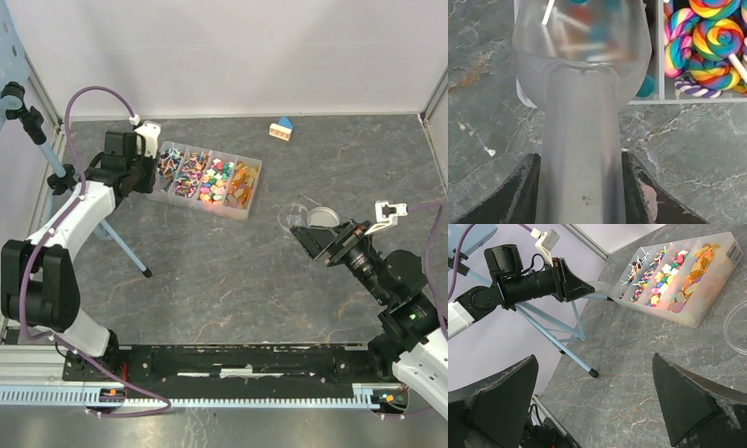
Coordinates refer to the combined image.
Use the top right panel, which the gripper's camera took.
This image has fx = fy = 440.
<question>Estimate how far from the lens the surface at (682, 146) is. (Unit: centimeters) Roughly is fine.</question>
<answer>That's 27 centimeters.</answer>
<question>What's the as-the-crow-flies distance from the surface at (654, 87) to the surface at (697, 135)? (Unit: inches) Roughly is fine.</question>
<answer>It comes to 2 inches.</answer>
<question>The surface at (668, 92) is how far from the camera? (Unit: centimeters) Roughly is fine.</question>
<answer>25 centimeters, roughly.</answer>
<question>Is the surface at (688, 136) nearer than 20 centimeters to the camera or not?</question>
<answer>no</answer>
